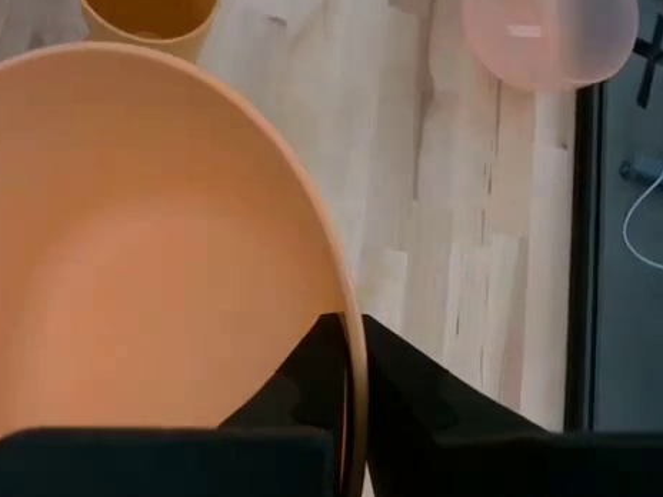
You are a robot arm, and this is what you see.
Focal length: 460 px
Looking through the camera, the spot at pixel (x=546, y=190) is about 47.3cm away.
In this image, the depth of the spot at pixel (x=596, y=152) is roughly 48.3cm.
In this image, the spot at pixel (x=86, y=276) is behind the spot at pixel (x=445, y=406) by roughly 9.3cm.
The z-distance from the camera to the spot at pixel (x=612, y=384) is 164.3cm.
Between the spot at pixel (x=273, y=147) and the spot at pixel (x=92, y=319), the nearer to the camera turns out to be the spot at pixel (x=273, y=147).
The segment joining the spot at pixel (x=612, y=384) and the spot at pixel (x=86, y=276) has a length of 187.7cm.
